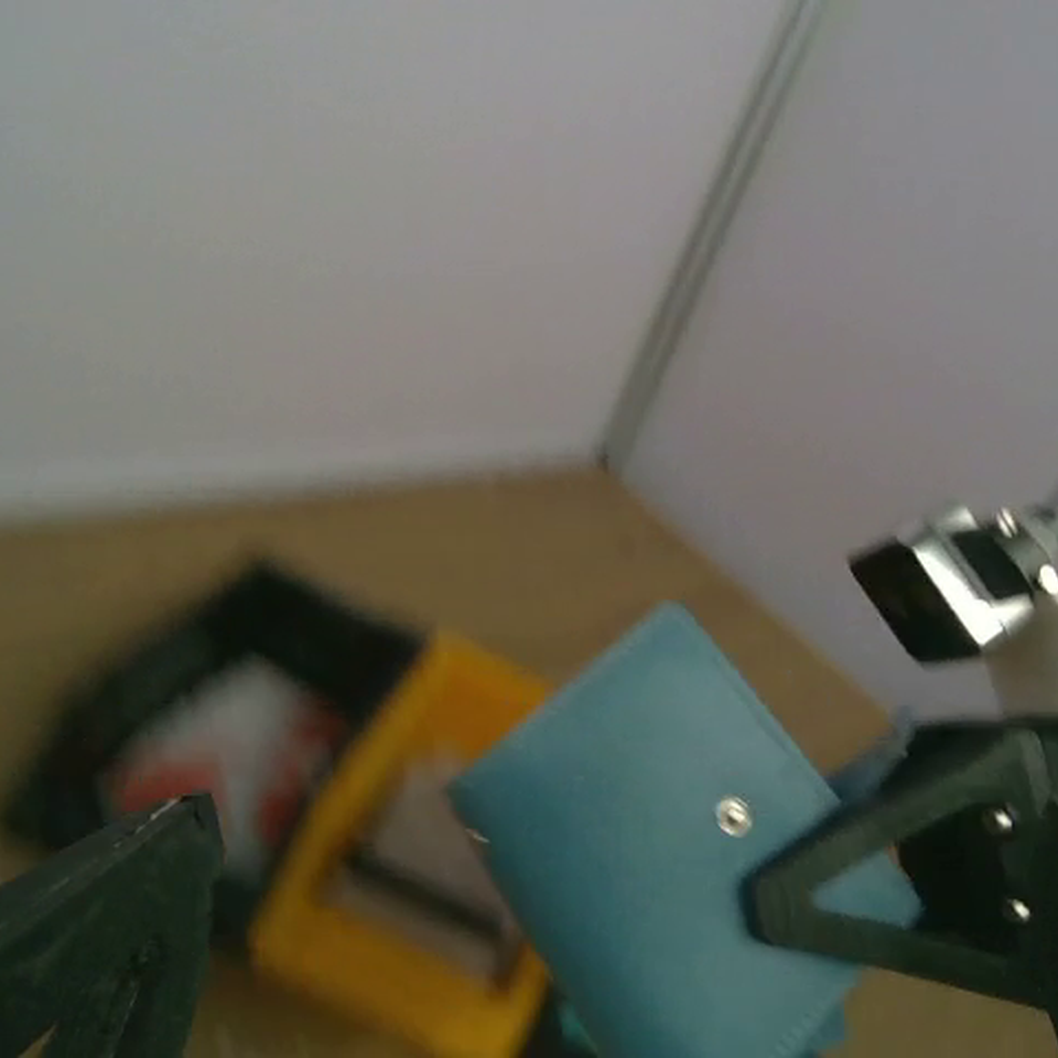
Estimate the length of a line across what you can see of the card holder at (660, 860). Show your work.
True size ≈ 8.2 cm
Opposite edges: (548, 962), (821, 776)
Size in pixels = √((821 - 548)² + (962 - 776)²) = 330 px
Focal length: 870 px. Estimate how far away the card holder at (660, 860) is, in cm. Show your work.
Depth = focal length × true size / size in pixels = 870 × 8.2 / 330 = 21.6 cm
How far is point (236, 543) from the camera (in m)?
0.615
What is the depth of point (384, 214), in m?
0.635
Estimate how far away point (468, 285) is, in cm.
72.7
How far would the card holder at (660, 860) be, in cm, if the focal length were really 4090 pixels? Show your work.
Depth = focal length × true size / size in pixels = 4090 × 8.2 / 330 = 101.6 cm
